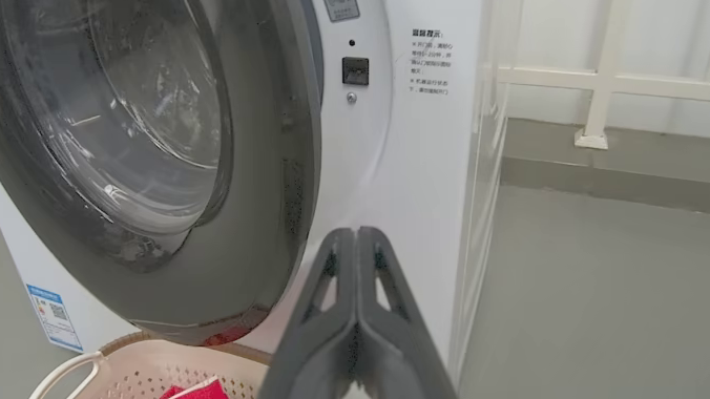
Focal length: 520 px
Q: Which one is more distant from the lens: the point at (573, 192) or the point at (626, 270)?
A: the point at (573, 192)
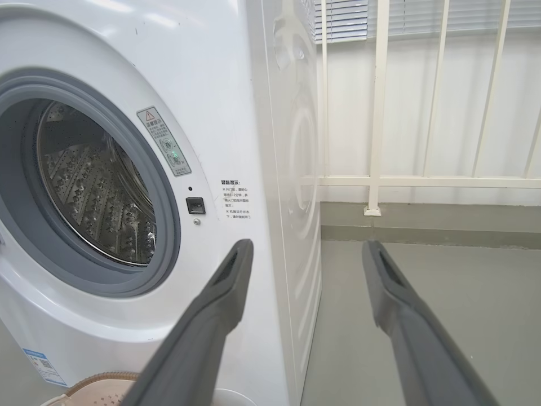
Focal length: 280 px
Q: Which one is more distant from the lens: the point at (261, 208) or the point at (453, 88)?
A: the point at (453, 88)
